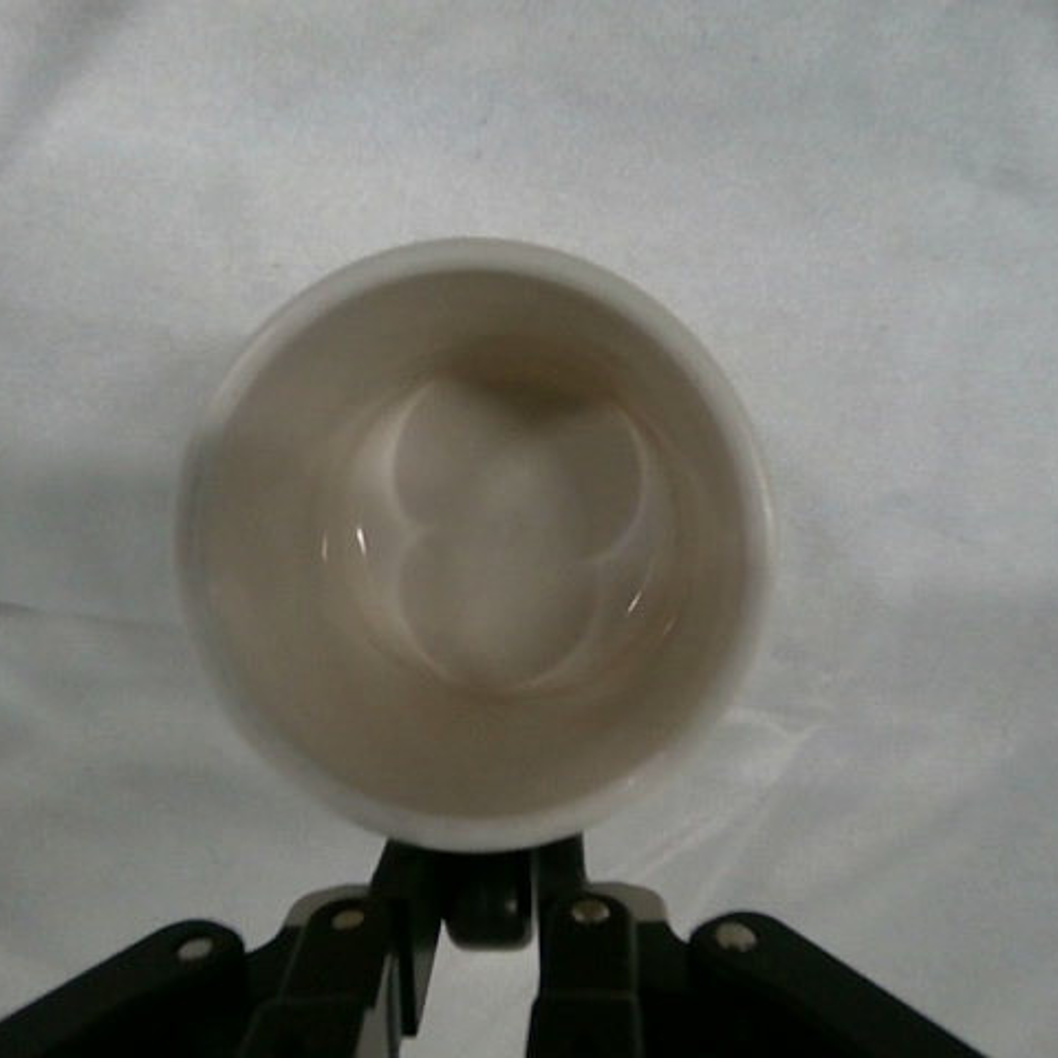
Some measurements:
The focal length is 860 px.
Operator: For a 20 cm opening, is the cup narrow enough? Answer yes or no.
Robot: yes
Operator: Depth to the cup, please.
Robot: Looks like 20.8 cm.
